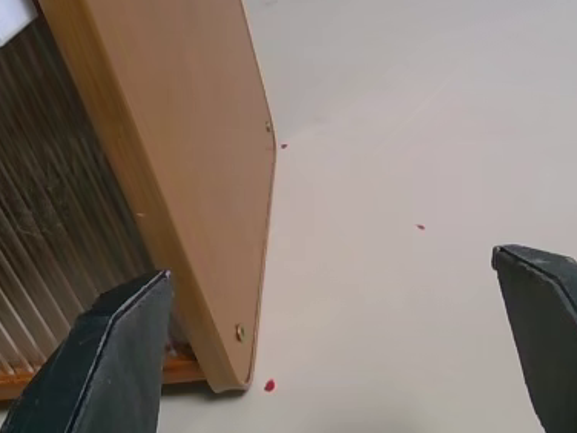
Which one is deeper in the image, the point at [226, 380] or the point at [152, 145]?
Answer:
point at [226, 380]
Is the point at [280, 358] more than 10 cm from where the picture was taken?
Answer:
Yes
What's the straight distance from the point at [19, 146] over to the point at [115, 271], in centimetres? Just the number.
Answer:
4.1
